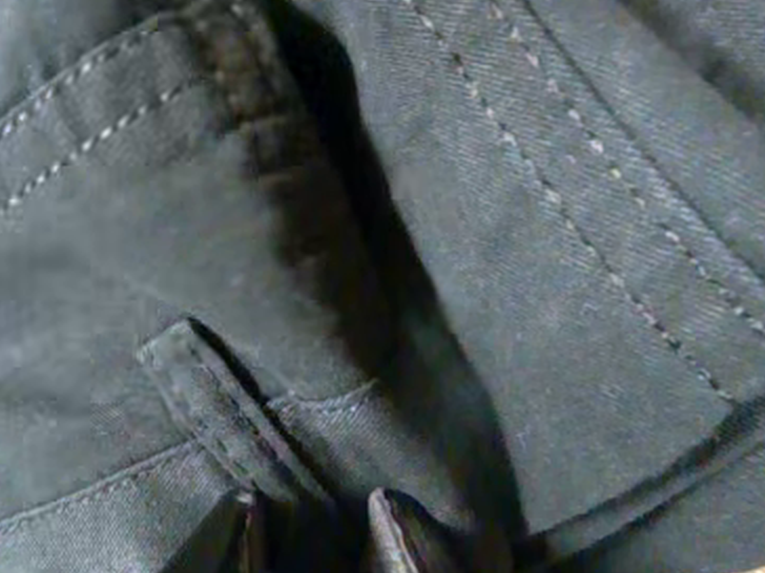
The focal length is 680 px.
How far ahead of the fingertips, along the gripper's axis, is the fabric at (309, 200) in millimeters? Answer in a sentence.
For the fingertips to be even with the fabric at (309, 200), the arm must advance 15 mm.

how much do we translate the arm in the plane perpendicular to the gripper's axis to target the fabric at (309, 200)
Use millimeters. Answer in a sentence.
The end effector points straight at the fabric at (309, 200) after shifting 1 mm left and 42 mm up.

